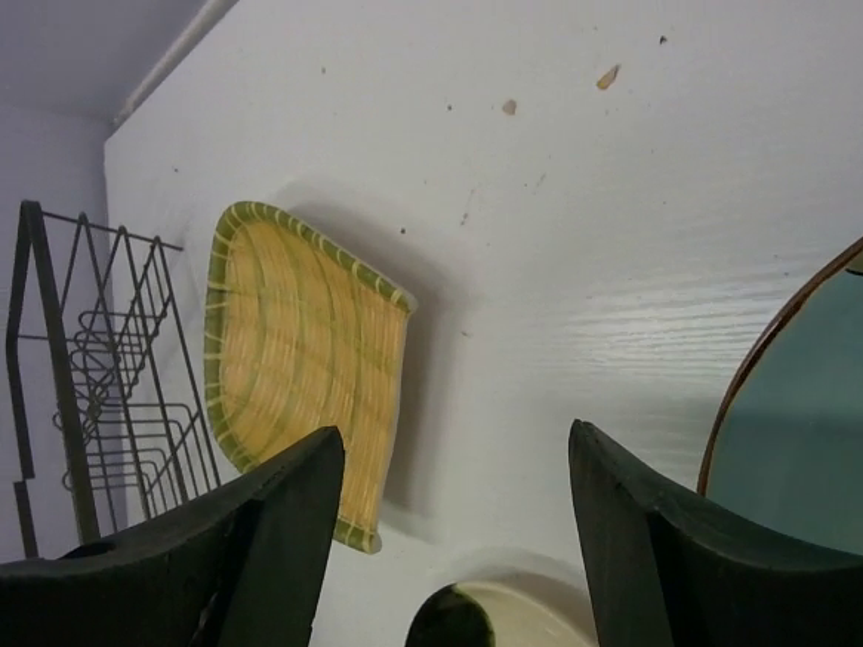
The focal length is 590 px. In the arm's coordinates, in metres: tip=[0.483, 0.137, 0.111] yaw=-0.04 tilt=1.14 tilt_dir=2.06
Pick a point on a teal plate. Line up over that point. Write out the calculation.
Teal plate: pixel (826, 447)
Going straight down, the gripper lands at: (624, 418)
Offset right in the picture: about 0.064 m
Offset up in the picture: about -0.003 m
Picture right, in the arm's axes = (cos(yaw), sin(yaw)) = (cos(-0.04), sin(-0.04)) = (0.999, -0.040)
Picture up, in the arm's axes = (-sin(yaw), cos(yaw)) = (0.040, 0.999)
Move = offset right * picture right + offset up * picture up = 0.064 * (0.999, -0.040) + (-0.003) * (0.040, 0.999) = (0.064, -0.006) m
New position = tip + move = (0.483, 0.137) + (0.064, -0.006) = (0.547, 0.131) m
Length of the move = sqrt(0.064^2 + (-0.006)^2) = 0.064 m
Already lined up (within 0.02 m)? 0.064 >= 0.02, so no
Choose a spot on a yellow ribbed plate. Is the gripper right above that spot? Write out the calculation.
Yellow ribbed plate: pixel (304, 322)
Going straight down, the gripper lands at: (624, 418)
Offset right in the picture: about -0.213 m
Offset up in the picture: about 0.048 m
Picture right, in the arm's axes = (cos(yaw), sin(yaw)) = (cos(-0.04), sin(-0.04)) = (0.999, -0.040)
Picture up, in the arm's axes = (-sin(yaw), cos(yaw)) = (0.040, 0.999)
Move = offset right * picture right + offset up * picture up = -0.213 * (0.999, -0.040) + 0.048 * (0.040, 0.999) = (-0.211, 0.056) m
New position = tip + move = (0.483, 0.137) + (-0.211, 0.056) = (0.272, 0.193) m
Length of the move = sqrt((-0.211)^2 + 0.056^2) = 0.218 m
Lined up (within 0.02 m)? 0.218 >= 0.02, so no
